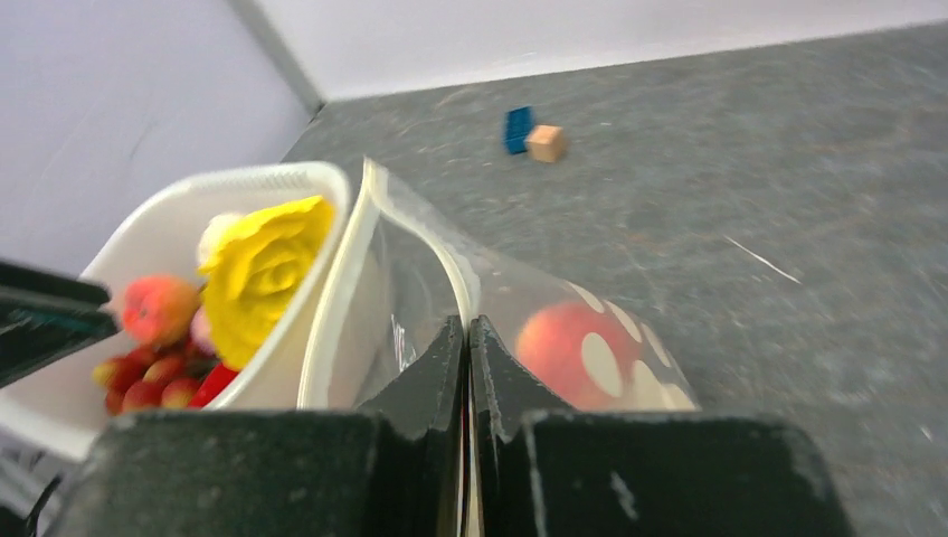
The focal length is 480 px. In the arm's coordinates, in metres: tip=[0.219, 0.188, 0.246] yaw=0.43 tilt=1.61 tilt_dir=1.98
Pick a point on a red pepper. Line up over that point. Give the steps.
Red pepper: pixel (215, 375)
Spot straight below the gripper: (606, 519)
Offset right in the picture ≈ -0.307 m
Offset up in the picture ≈ 0.127 m
Picture right, in the arm's axes = (cos(yaw), sin(yaw)) = (cos(0.43), sin(0.43)) = (0.909, 0.417)
Picture up, in the arm's axes = (-sin(yaw), cos(yaw)) = (-0.417, 0.909)
Move = offset right × picture right + offset up × picture up = -0.307 × (0.909, 0.417) + 0.127 × (-0.417, 0.909) = (-0.332, -0.013) m
New position = tip + move = (0.219, 0.188) + (-0.332, -0.013) = (-0.113, 0.175) m
Length of the move = √((-0.332)² + (-0.013)²) = 0.332 m
Lined up to begin with (within 0.02 m)? 0.332 ≥ 0.02, so no
